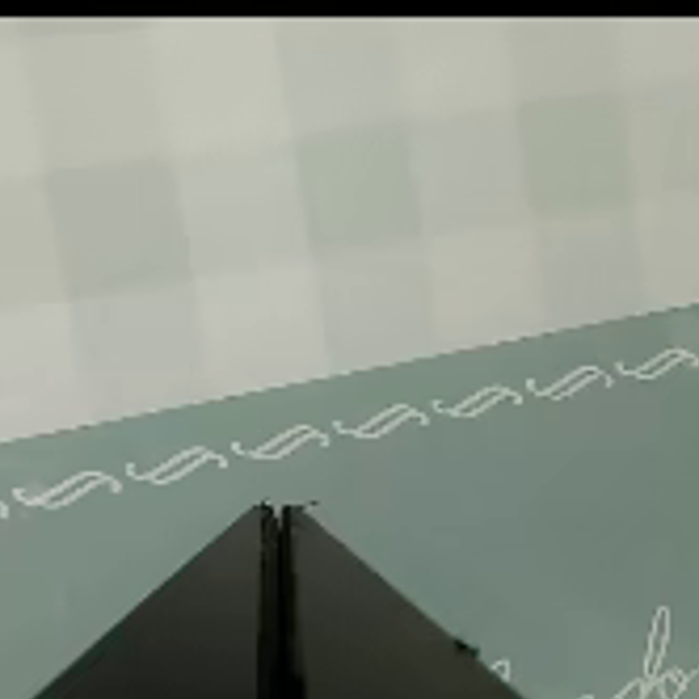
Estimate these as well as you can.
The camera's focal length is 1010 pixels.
The z-distance from the camera to pixel (482, 557) is 34.8 centimetres.
From the lens, pixel (103, 477) is about 31.0 centimetres away.
Pixel (178, 524) is at a depth of 31.8 centimetres.
Pixel (153, 364) has a depth from the camera of 31.2 centimetres.
Looking through the camera, pixel (494, 170) is about 34.0 centimetres away.
The distance from the camera to pixel (296, 166) is 32.1 centimetres.
Measured from the camera, pixel (654, 557) is 36.8 centimetres away.
